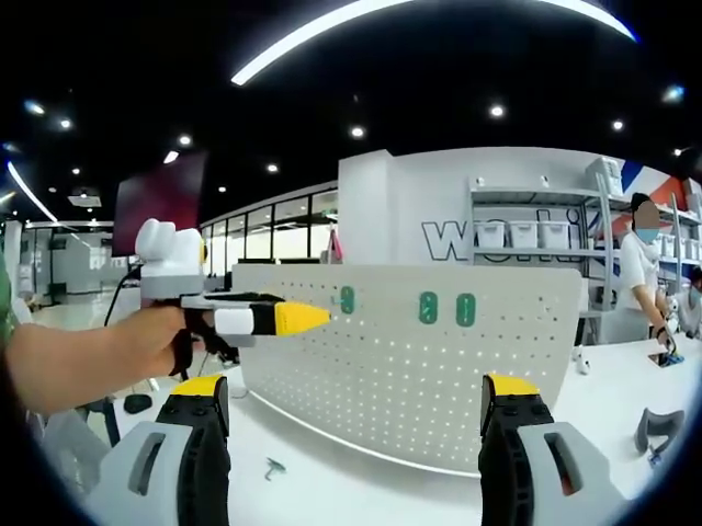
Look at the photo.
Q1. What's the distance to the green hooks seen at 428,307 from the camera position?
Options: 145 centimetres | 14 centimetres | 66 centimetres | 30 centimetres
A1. 30 centimetres

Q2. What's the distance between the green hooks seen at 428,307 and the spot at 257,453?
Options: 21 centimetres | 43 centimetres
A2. 43 centimetres

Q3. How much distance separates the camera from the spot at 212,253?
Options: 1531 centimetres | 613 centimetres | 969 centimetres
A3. 613 centimetres

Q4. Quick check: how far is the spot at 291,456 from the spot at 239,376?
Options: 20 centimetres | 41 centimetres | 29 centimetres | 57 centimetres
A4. 41 centimetres

